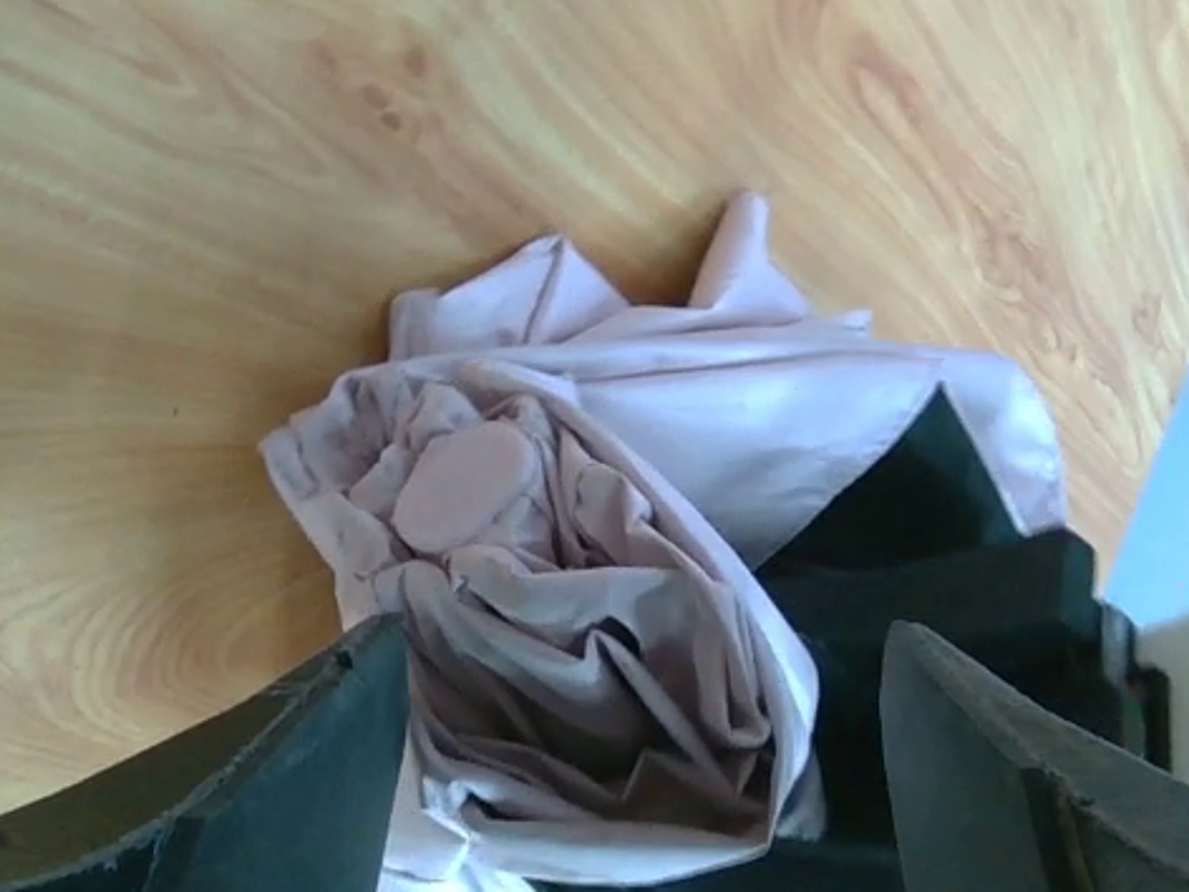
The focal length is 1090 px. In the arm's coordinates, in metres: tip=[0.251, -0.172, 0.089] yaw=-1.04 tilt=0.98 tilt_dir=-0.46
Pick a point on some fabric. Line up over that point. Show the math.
Fabric: pixel (547, 477)
Where the gripper would land: (281, 485)
Gap right in the image: about 0.010 m
Gap up in the image: about 0.014 m
Image right, in the arm's axes = (cos(yaw), sin(yaw)) = (cos(-1.04), sin(-1.04)) = (0.506, -0.862)
Image up, in the arm's axes = (-sin(yaw), cos(yaw)) = (0.862, 0.506)
Move = gap right * image right + gap up * image up = 0.010 * (0.506, -0.862) + 0.014 * (0.862, 0.506) = (0.017, -0.002) m
Target = tip + move = (0.251, -0.172) + (0.017, -0.002) = (0.268, -0.174) m
Distance to move = sqrt(0.017^2 + (-0.002)^2) = 0.017 m
Lined up before moving (within 0.02 m)? 0.017 < 0.02, so yes
